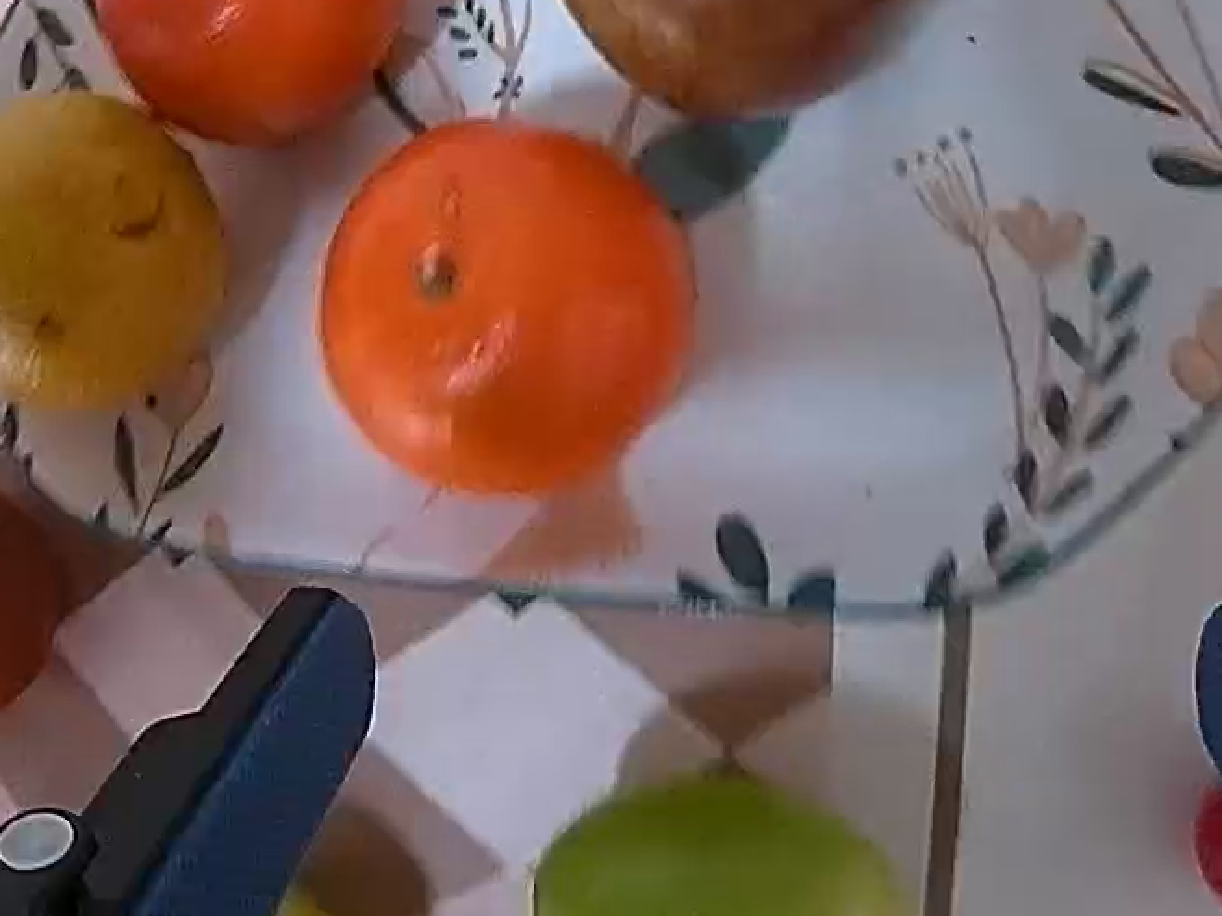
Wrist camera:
- A vertical partition drawn in the image halfway between the yellow fruit at x=71, y=230 and the orange at x=505, y=314 splits the picture in two. Which part holds the orange at x=505, y=314: left or right?
- Right
- If someone blew on the flower-patterned plate at x=989, y=280 from the side facing the middle of the photo, which way would it drift in the image, right or left?
- Right
- If a divider is placed between the yellow fruit at x=71, y=230 and the orange at x=505, y=314, on which side of it in the image does the orange at x=505, y=314 end up, left or right?
- Right
